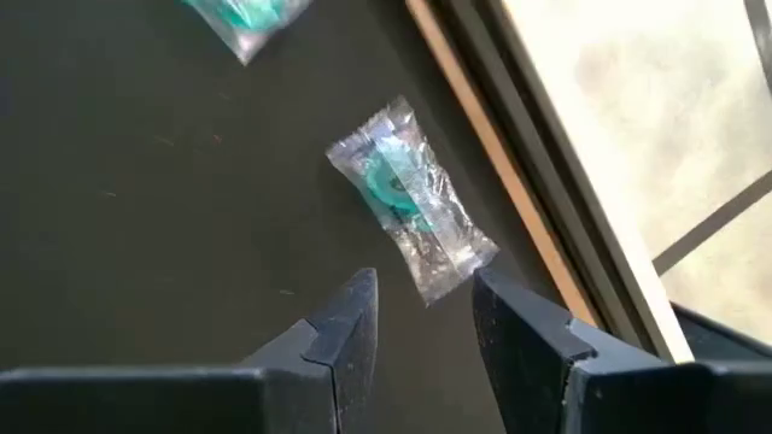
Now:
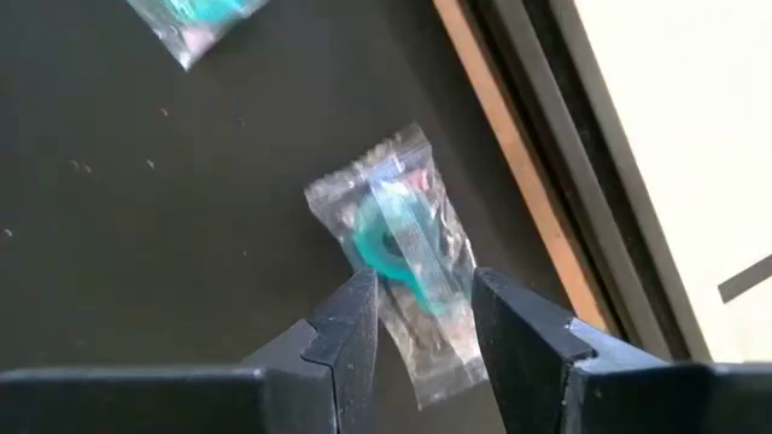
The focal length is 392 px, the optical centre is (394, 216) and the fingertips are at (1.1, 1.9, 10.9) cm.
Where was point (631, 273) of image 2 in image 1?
[573, 214]
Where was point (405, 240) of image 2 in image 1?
[405, 176]
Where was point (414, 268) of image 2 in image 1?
[413, 196]
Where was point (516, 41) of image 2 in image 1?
[472, 38]
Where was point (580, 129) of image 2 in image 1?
[520, 95]
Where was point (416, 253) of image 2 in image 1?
[413, 184]
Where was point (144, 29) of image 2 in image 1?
[212, 35]
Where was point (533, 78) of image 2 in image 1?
[486, 63]
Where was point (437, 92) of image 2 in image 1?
[415, 72]
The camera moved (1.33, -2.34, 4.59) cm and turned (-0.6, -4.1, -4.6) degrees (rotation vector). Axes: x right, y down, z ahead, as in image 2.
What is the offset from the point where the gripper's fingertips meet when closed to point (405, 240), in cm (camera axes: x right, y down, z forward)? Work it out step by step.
Same point in image 1: (405, 176)
Lens distortion: small
With the camera's turn undone = (405, 176) rotated by (0.6, 4.1, 4.6) degrees = (437, 174)
Disparity in y = 174 - 240 = -66 px
Pixels from centre = 174 - 216 = -42 px
Depth = (focal length × move down - pixels from centre × move ahead) / disparity = (392 × (-2.34) - (-42) × 4.59) / (-66) = (-917.28 - (-192.78)) / (-66) = -724.5 / (-66) = 11.0 cm
Right of the camera = (x - centre x) × depth / focal length = (405 - 394) × 11.0 / 392 = 0.3 cm
Down from the camera = (y - centre y) × depth / focal length = (240 - 216) × 11.0 / 392 = 0.7 cm
From the fingertips = (right, down, depth) - fingertips = (0.3, 0.7, 11.0) - (1.1, 1.9, 10.9) = (-0.8, -1.2, 0.1) cm
Between the fingers? maybe
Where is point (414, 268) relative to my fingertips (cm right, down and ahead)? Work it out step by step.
Same point in image 1: (413, 196)
Lens distortion: small
With the camera's turn undone = (413, 196) rotated by (0.6, 4.1, 4.6) degrees = (443, 194)
Disparity in y = 194 - 268 = -74 px
Pixels from centre = 194 - 216 = -22 px
Depth = (focal length × move down - pixels from centre × move ahead) / disparity = (392 × (-2.34) - (-22) × 4.59) / (-74) = (-917.28 - (-100.98)) / (-74) = -816.3 / (-74) = 11.0 cm
Right of the camera = (x - centre x) × depth / focal length = (414 - 394) × 11.0 / 392 = 0.6 cm
Down from the camera = (y - centre y) × depth / focal length = (268 - 216) × 11.0 / 392 = 1.5 cm
From the fingertips = (right, down, depth) - fingertips = (0.6, 1.5, 11.0) - (1.1, 1.9, 10.9) = (-0.5, -0.4, 0.1) cm
Between the fingers? yes
